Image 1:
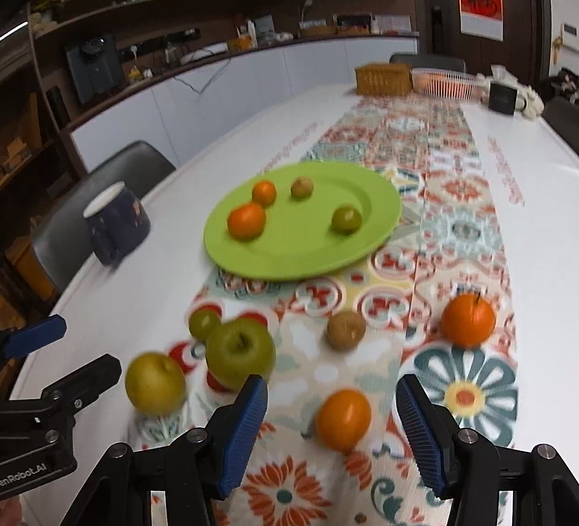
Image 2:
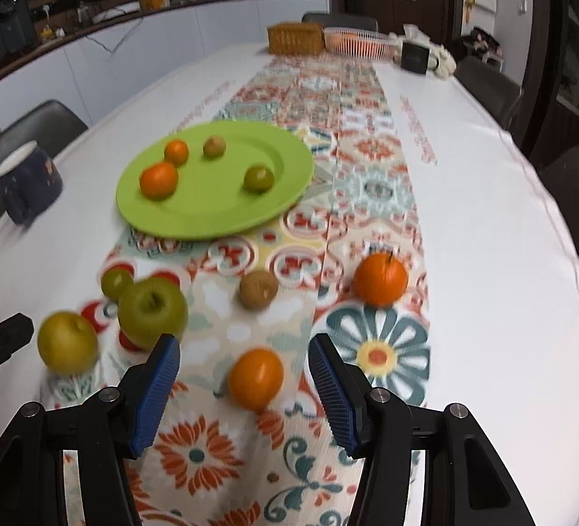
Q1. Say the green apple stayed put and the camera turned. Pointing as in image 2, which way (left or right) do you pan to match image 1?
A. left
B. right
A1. A.

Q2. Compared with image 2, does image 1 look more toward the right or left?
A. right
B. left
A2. B.

